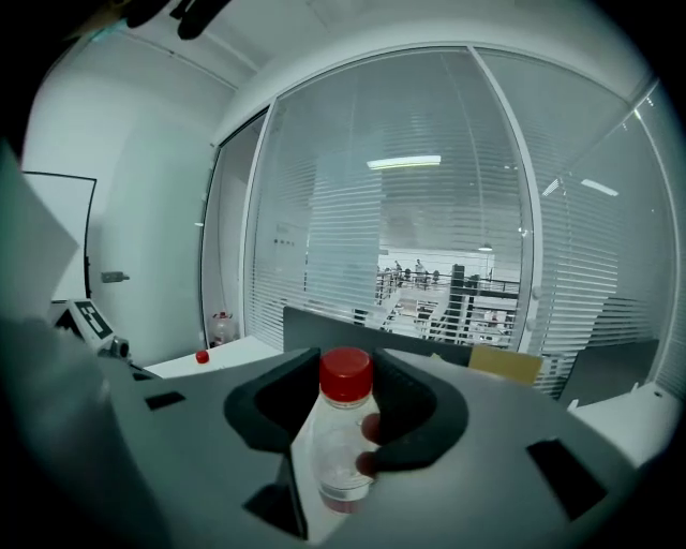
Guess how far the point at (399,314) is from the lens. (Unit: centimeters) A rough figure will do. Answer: 53 cm from the camera.
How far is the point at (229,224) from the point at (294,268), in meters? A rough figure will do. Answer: 1.67 m
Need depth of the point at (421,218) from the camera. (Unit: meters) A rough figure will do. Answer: Roughly 0.48 m from the viewpoint.
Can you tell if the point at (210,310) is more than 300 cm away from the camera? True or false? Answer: false
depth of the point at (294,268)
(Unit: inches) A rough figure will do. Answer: The camera is 29 in from the point at (294,268).
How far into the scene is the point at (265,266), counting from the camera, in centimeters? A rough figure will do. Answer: 82 cm or so.
